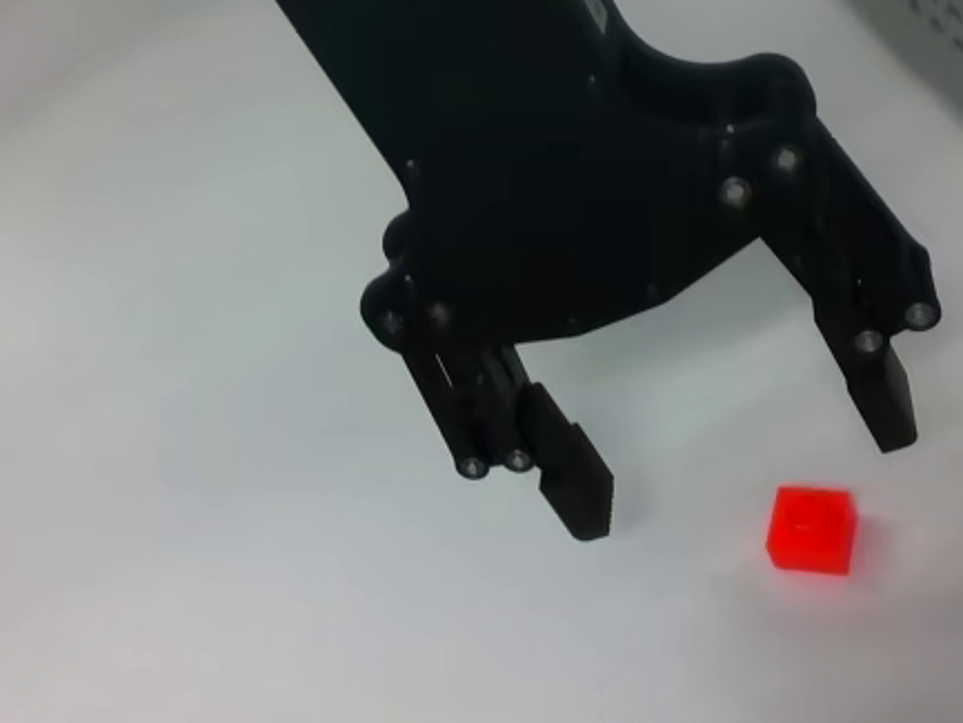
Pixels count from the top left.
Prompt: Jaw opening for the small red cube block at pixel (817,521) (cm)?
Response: about 1.7cm

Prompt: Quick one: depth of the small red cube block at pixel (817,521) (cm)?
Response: about 28.6cm

